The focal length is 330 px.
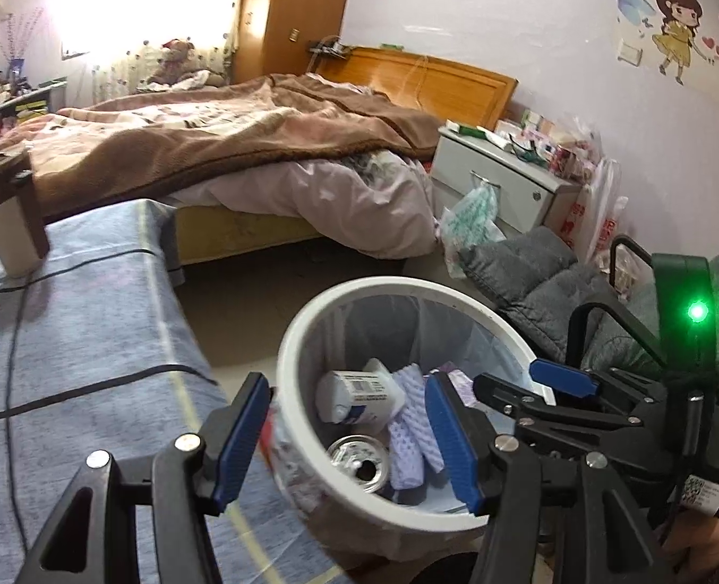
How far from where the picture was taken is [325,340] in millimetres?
295

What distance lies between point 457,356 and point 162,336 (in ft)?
0.961

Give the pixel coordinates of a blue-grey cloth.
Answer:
[58, 354]

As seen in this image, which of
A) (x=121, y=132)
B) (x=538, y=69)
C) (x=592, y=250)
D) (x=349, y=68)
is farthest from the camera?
(x=349, y=68)

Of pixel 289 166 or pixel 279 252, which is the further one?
pixel 279 252

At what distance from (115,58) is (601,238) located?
3117mm

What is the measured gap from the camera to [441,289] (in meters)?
0.333

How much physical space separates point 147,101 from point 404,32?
1.452m

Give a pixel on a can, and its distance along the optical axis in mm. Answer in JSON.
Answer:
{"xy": [358, 463], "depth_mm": 218}

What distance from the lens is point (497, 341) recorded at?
0.314 metres

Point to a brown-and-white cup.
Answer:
(10, 216)

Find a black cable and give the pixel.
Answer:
(9, 385)

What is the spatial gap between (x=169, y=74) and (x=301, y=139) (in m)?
1.978

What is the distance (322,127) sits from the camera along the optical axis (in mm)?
865

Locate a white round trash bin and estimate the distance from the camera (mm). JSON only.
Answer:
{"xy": [297, 349], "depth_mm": 233}

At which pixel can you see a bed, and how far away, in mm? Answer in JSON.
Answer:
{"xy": [244, 142], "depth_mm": 661}

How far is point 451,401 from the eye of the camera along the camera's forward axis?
0.323 ft

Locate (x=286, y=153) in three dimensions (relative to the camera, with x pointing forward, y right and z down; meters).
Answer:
(0.696, -0.167, -0.322)

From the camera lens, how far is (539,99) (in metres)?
0.969

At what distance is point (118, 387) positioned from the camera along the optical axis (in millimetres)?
171

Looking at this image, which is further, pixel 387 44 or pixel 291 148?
pixel 387 44

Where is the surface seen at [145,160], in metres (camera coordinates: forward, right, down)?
(0.544, -0.452, -0.282)

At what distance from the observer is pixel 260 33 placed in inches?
61.32
